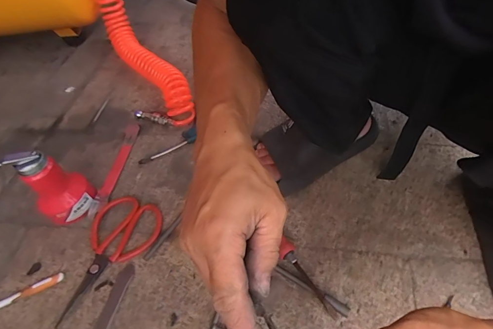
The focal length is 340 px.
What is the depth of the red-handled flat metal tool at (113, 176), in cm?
61.4
